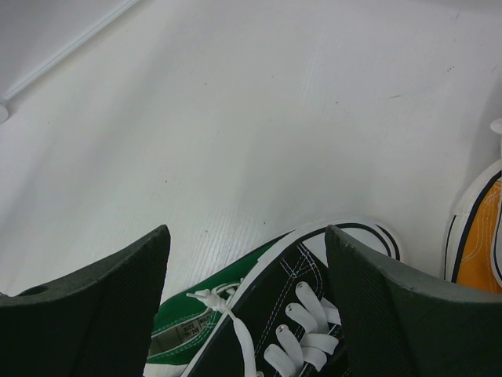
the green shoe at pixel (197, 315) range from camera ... 27.7 cm
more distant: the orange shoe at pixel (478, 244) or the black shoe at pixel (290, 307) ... the orange shoe
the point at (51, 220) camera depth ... 40.6 cm
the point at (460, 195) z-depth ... 29.5 cm
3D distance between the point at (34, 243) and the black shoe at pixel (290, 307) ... 37.0 cm
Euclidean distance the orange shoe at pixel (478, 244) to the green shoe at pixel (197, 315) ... 24.9 cm
